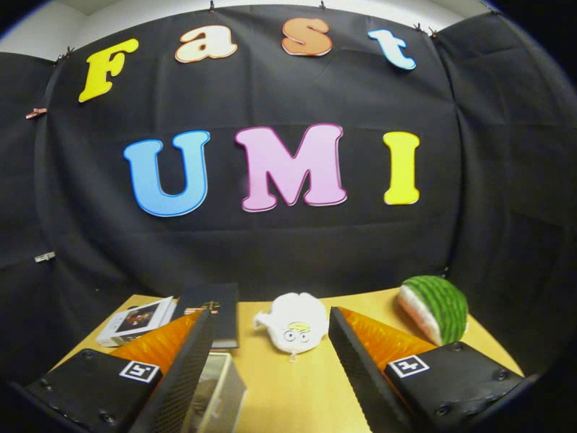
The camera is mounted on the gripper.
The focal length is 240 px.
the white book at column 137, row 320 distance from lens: 19.2 inches
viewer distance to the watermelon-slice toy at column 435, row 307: 17.4 inches
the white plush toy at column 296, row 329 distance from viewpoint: 18.8 inches
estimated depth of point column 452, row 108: 31.0 inches
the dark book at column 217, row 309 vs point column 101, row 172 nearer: the dark book at column 217, row 309
